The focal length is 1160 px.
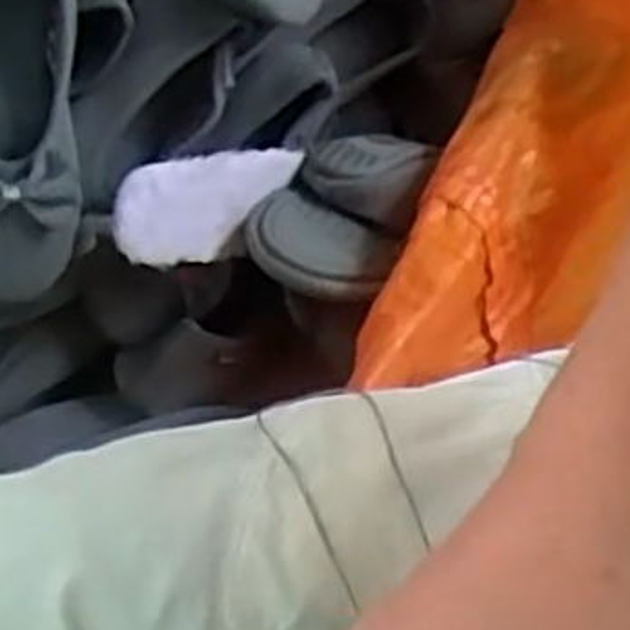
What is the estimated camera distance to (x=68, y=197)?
660 mm

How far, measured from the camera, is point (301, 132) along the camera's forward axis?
0.81m

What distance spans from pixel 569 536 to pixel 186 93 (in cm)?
52.3

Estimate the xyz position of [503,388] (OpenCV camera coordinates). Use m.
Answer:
(0.074, 0.029, 0.464)

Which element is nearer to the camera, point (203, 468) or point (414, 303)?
point (203, 468)

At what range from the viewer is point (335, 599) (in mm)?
390

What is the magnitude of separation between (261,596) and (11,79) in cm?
40.6

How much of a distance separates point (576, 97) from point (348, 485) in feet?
1.82

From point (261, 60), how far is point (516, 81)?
179mm

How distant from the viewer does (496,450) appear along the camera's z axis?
431 mm

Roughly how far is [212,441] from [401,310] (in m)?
0.29

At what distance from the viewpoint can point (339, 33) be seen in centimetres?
93.2

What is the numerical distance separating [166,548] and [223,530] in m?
0.02

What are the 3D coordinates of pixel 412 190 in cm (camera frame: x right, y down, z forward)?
(6.7, -8.6, 82.0)

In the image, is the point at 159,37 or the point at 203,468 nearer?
the point at 203,468

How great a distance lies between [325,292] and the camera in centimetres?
76.8

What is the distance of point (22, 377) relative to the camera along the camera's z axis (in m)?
0.80

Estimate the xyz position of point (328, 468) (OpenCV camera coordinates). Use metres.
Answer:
(0.005, 0.055, 0.411)

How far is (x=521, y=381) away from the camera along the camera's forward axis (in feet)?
1.54

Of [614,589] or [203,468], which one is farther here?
[203,468]

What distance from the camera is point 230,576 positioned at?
393 mm

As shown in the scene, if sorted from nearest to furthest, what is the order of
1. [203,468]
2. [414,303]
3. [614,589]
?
[614,589] → [203,468] → [414,303]

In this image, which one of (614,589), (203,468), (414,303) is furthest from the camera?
(414,303)
